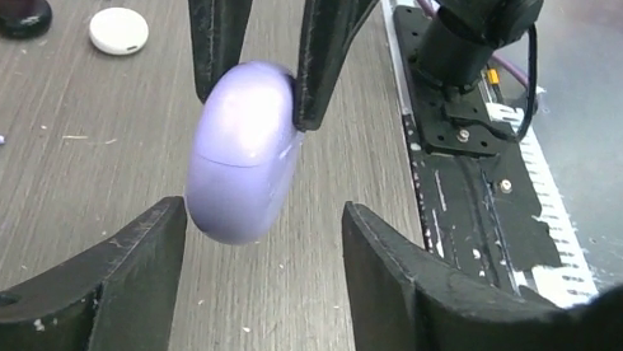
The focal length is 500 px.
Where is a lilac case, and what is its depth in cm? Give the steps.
Position in the image: (247, 136)
Opposite edges: (224, 241), (265, 63)
Size in the image = sqrt((265 - 224)^2 + (241 - 63)^2) = 183 px
Real size ≈ 4.4 cm
Depth = focal length * real size / size in the image = 500 * 4.4 / 183 = 12.0 cm
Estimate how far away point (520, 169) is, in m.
0.429
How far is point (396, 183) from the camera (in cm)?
39.8
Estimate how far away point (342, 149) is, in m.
0.410
